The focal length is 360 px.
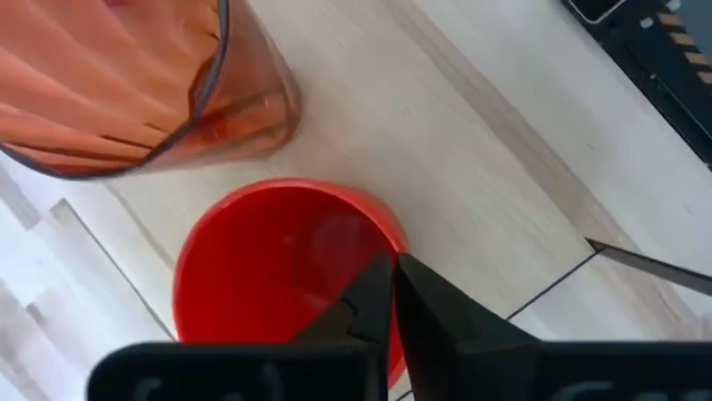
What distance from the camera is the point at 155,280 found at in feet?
0.904

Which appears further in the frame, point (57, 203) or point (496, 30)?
point (57, 203)

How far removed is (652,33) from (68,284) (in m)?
0.456

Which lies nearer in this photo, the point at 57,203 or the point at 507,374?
the point at 507,374

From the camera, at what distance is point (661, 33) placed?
0.740 ft

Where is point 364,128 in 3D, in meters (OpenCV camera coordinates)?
(0.004, -0.052, 0.249)

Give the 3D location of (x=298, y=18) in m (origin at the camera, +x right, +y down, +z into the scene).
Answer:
(-0.042, -0.128, 0.247)

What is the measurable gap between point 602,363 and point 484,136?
0.735ft

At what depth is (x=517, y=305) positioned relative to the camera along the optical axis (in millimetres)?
246

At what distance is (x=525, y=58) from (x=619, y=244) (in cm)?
13.8

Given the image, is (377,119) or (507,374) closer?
(507,374)

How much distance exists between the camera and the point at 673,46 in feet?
0.739

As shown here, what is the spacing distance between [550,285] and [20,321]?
1.346 feet

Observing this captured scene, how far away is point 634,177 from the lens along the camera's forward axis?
0.233 meters

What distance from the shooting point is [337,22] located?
246 mm

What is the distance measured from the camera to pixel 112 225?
0.910ft

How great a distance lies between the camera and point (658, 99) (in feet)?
0.749
